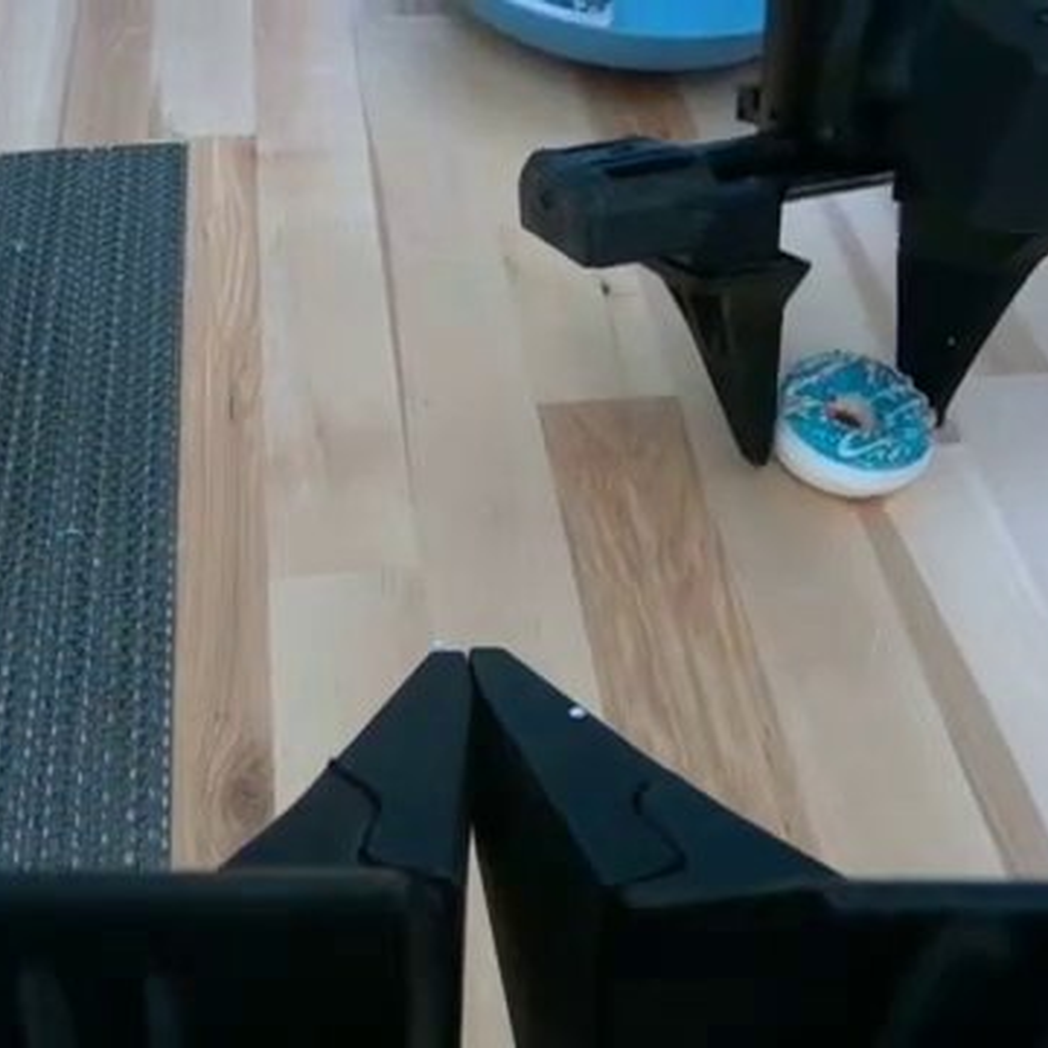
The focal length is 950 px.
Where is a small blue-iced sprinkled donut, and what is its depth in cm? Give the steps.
Pixel: (857, 411)
Edges: (780, 416), (930, 434)
Size in pixels = √((930 - 780)² + (434 - 416)²) = 151 px
Actual size ≈ 4.4 cm
Distance = focal length · actual size / size in pixels = 950 · 4.4 / 151 = 27.7 cm
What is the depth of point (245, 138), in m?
0.374
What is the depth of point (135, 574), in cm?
27.0
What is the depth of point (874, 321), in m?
0.325
